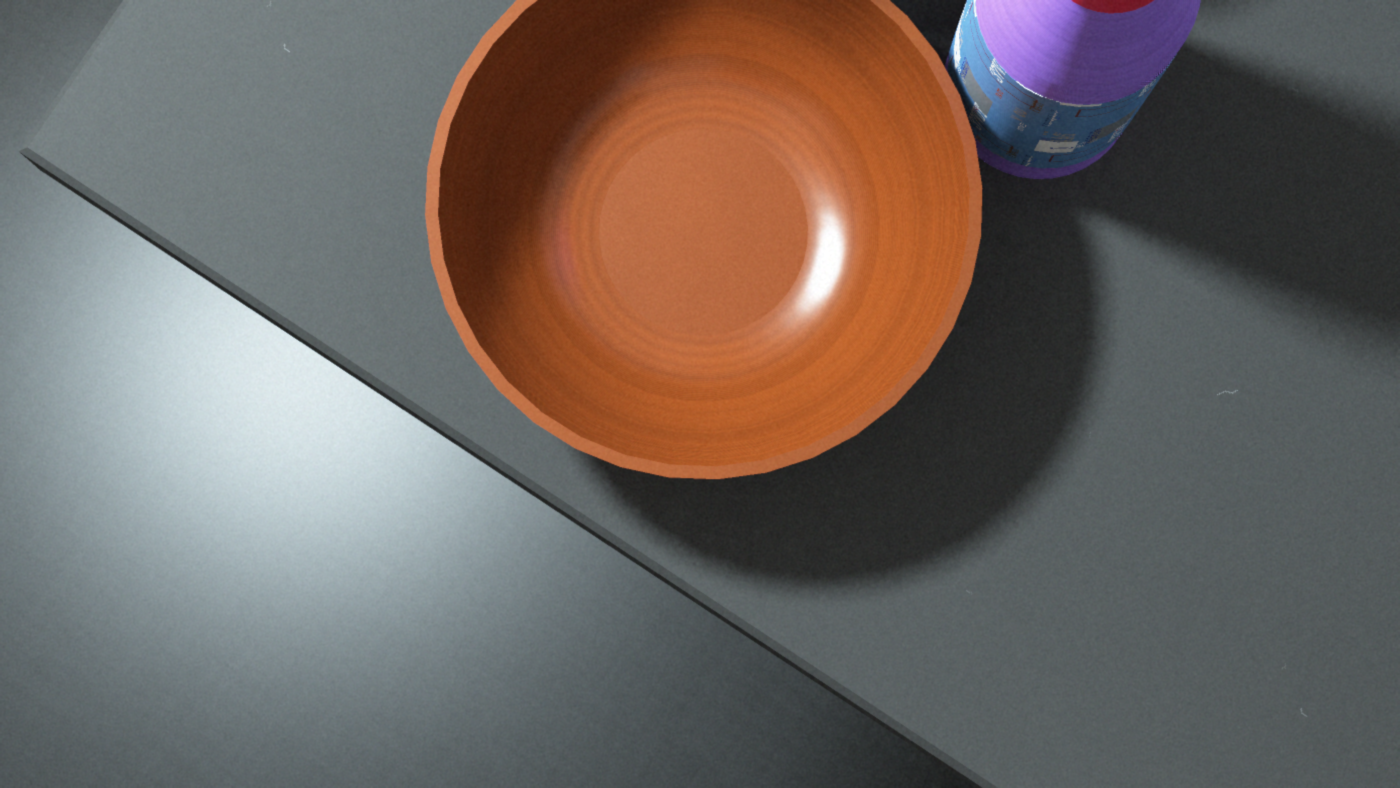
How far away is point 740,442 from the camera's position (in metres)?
0.75

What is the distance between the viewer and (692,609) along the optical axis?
1.52 meters

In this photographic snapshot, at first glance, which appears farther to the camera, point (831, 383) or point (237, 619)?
point (237, 619)

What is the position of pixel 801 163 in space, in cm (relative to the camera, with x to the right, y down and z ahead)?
(2.5, -5.7, 78.0)

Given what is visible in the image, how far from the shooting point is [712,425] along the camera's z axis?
2.487ft

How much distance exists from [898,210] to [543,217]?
0.09 metres

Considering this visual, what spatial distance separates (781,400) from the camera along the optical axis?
0.76 meters

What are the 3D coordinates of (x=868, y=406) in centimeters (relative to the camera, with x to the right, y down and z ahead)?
(3.9, 0.3, 73.3)

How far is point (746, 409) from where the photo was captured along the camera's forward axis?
762 mm

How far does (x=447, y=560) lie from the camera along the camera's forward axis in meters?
1.52

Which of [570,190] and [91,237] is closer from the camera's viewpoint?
[570,190]

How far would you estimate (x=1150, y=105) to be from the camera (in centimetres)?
78.7

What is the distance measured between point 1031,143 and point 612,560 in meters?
0.80

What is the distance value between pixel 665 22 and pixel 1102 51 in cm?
14.1

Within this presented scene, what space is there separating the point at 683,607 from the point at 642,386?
29.76 inches

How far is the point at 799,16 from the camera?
2.501 feet

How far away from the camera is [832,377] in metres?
0.76

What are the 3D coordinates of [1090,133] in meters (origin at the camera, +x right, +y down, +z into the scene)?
(0.091, -0.061, 0.730)

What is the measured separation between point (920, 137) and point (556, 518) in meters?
0.78

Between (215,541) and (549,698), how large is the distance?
0.18m
